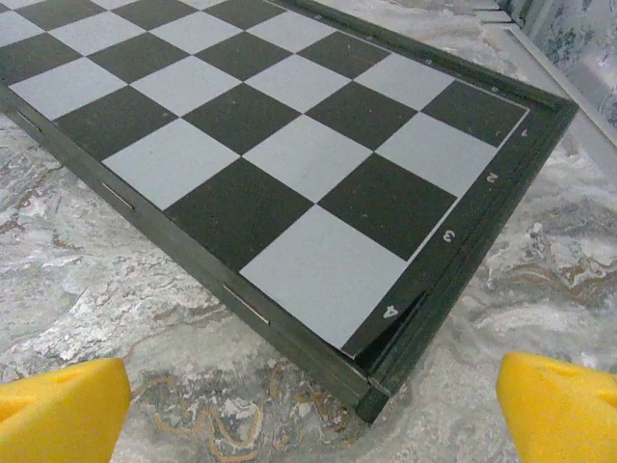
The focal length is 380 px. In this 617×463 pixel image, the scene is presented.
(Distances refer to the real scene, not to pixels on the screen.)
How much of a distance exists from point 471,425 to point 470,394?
1.1 centimetres

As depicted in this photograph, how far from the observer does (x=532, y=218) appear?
0.646 ft

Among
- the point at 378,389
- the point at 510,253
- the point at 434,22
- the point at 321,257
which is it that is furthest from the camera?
the point at 434,22

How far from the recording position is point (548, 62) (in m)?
0.314

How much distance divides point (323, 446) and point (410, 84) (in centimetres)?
17.2

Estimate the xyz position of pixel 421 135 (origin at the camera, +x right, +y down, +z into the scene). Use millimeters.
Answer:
(51, -44, 170)

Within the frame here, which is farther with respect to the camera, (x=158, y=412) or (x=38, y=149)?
(x=38, y=149)

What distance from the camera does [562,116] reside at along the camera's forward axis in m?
0.183

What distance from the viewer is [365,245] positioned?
13.1 centimetres

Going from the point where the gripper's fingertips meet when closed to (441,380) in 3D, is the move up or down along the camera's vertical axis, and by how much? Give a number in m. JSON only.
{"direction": "down", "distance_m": 0.022}

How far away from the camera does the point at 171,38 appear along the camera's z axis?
0.709 feet

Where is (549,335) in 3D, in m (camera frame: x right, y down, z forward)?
(0.101, 0.043, 0.157)

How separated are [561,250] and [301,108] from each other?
0.146 meters

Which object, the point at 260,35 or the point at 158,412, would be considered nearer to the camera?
the point at 158,412

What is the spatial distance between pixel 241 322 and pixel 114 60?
15.6 centimetres

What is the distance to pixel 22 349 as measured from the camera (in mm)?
144

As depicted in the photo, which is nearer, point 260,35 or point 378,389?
point 378,389

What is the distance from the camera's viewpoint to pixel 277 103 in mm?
180

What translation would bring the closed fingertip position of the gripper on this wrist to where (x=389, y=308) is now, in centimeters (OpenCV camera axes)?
(2.4, -1.2, 2.4)

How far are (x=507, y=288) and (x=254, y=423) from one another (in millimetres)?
123

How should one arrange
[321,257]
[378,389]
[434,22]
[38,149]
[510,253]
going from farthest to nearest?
1. [434,22]
2. [38,149]
3. [510,253]
4. [321,257]
5. [378,389]

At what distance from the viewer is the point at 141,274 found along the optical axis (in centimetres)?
16.7

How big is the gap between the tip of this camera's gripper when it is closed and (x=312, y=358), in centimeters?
3.1

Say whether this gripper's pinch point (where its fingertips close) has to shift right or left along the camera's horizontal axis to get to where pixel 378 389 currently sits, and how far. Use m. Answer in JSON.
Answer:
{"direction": "right", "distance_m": 0.018}

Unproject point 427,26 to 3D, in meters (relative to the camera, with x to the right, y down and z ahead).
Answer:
(0.104, -0.182, 0.331)

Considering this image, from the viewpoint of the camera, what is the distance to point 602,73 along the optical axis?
0.333 meters

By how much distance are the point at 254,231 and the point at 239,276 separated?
19 mm
